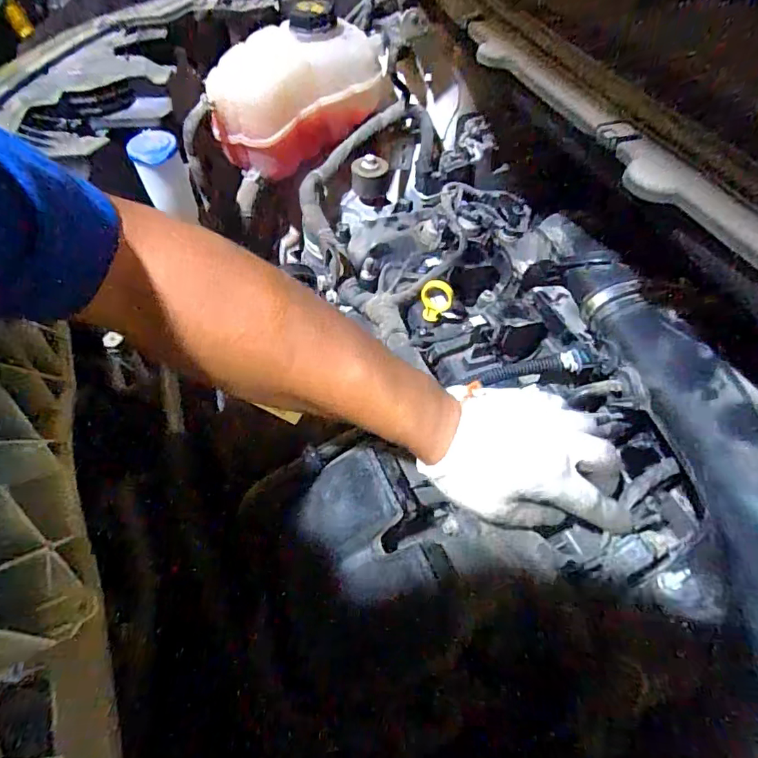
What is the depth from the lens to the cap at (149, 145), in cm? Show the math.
Edges: (126, 147), (178, 147)
Actual span across the view: about 5.8 cm
Span in pixels = 178 - 126 = 52 px
Focal length: about 500 px
Distance from the camera = focal length * actual span / span in pixels = 500 * 5.8 / 52 = 55.8 cm
